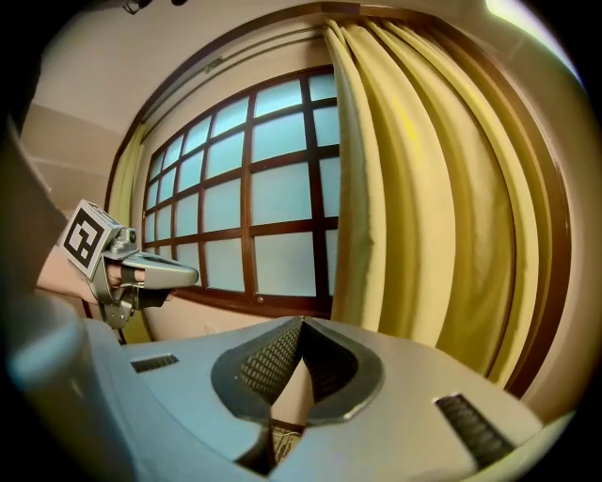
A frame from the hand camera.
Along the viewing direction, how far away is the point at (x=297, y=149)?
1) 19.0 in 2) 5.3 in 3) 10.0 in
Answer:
1)
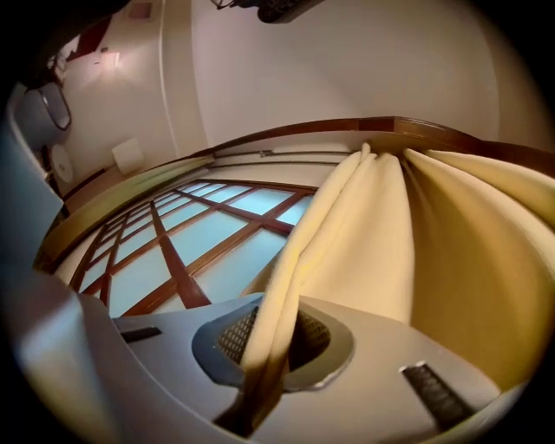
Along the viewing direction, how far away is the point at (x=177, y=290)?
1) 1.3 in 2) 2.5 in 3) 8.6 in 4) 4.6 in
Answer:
3)
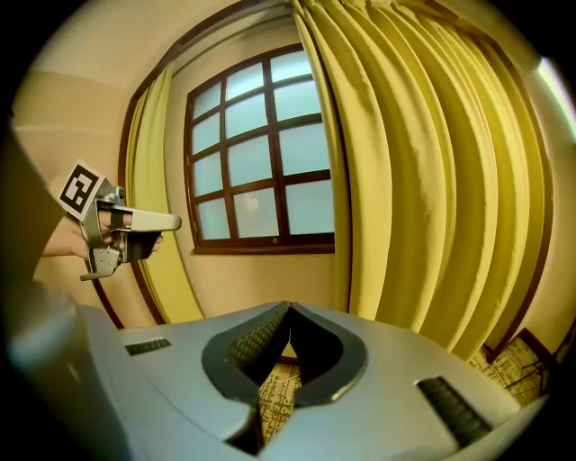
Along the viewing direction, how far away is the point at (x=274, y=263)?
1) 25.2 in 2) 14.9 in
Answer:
1)
